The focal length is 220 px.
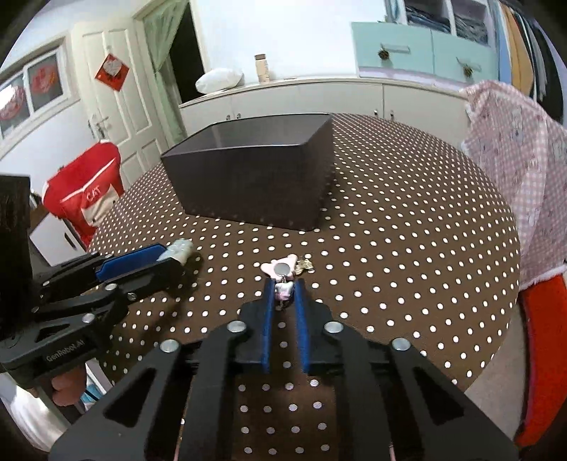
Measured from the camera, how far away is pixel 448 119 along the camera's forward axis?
25.24 inches

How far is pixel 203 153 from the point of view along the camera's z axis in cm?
14.9

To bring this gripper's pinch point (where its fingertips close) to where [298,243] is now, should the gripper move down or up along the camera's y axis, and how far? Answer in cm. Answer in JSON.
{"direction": "up", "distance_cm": 2.7}

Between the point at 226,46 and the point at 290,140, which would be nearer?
the point at 290,140

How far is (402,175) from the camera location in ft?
0.670

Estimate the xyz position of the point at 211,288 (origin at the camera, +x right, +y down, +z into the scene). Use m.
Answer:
(-0.048, 0.038, 0.139)

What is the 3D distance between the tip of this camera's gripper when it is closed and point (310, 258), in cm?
3.0

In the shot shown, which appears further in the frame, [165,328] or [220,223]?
[220,223]

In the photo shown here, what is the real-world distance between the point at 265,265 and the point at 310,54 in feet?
4.661

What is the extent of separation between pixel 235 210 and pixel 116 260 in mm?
105

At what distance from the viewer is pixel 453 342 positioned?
8.1 cm

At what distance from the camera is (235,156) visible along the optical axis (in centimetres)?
14.1

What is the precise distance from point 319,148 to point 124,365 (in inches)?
8.09

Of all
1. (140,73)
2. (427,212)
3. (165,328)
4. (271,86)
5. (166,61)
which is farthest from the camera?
(166,61)

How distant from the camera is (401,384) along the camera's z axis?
46 millimetres

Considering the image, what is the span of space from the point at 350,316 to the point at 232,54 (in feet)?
5.638

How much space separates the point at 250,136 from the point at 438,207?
205 millimetres

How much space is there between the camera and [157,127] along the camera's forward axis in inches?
69.76

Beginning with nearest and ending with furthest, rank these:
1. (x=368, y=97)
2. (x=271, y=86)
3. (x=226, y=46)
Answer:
(x=368, y=97)
(x=271, y=86)
(x=226, y=46)

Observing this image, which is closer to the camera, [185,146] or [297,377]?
[297,377]

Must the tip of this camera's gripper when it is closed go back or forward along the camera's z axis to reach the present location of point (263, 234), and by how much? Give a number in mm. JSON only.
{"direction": "forward", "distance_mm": 40}

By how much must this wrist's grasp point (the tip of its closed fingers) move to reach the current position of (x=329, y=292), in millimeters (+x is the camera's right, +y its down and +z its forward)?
(27, 0, -5)

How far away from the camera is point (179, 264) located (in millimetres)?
127

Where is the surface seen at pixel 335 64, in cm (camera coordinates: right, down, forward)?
(31.8, -100.4, 100.9)

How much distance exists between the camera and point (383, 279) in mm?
123

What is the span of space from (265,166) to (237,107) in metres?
1.059

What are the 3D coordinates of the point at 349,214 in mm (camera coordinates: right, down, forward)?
(54, -13, 171)
